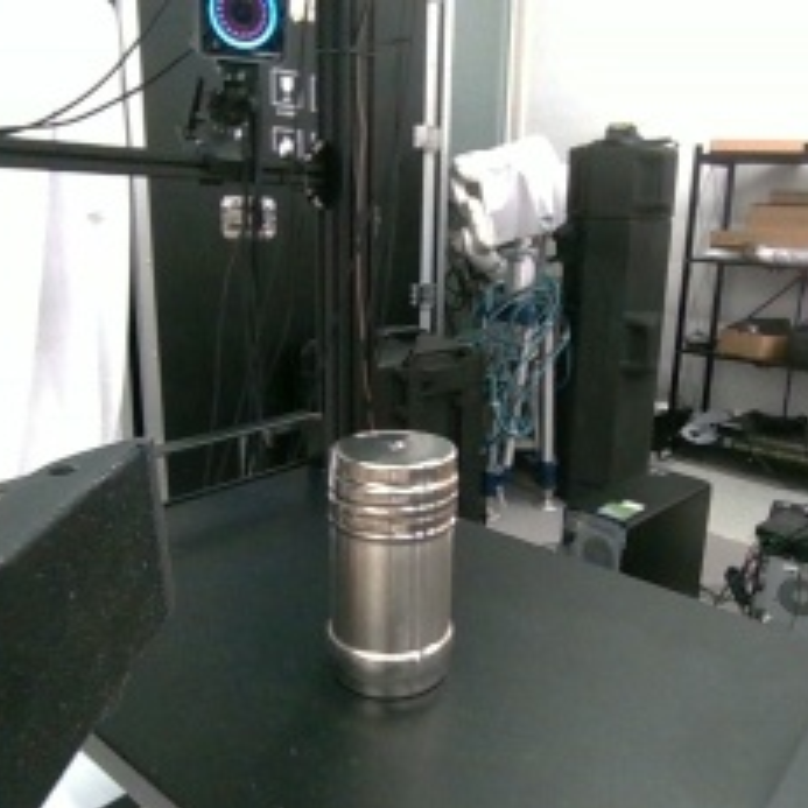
length estimate for the metal cylinder:
8 centimetres.
the metal cylinder distance from lens:
22 centimetres.
gripper opening for the metal cylinder:
4 centimetres.
